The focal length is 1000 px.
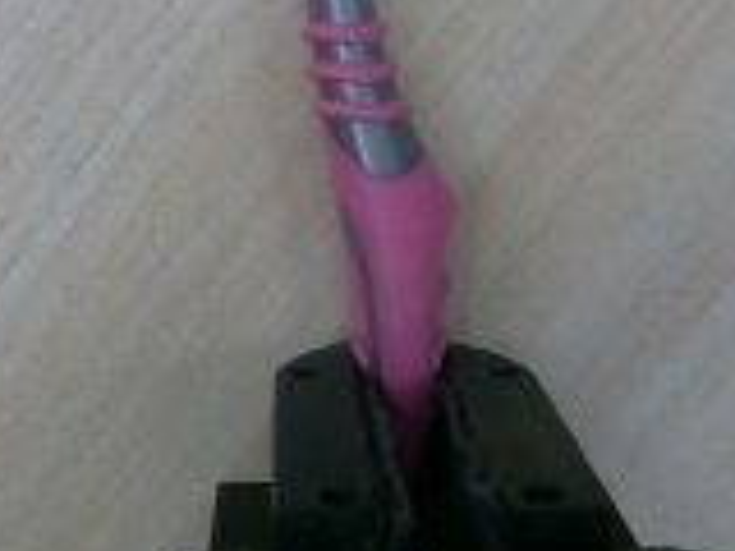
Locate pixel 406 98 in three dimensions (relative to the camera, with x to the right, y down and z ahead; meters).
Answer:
(0.004, -0.018, 0.102)

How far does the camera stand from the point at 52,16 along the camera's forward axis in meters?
0.101

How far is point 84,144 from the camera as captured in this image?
103mm

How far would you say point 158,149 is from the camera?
4.07 inches

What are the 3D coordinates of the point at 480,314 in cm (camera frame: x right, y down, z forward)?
(1.2, 0.4, 10.7)

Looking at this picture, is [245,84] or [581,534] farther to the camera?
[245,84]

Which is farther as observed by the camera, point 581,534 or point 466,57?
point 466,57

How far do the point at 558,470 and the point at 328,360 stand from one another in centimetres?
2.7

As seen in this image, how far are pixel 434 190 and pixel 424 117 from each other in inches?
0.81

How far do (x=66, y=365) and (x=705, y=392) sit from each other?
70 mm

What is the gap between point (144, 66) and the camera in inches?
4.02

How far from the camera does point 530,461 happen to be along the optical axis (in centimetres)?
7.6

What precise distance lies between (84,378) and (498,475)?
52mm

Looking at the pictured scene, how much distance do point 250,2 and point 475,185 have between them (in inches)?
1.16

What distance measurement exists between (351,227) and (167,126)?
2.7 centimetres

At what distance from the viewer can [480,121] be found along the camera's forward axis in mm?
105

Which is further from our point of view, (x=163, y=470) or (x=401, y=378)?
(x=163, y=470)

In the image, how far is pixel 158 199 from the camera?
104 millimetres

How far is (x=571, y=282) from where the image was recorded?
0.108 m

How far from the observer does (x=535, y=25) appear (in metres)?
0.103

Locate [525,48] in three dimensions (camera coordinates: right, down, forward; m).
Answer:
(0.016, -0.023, 0.104)
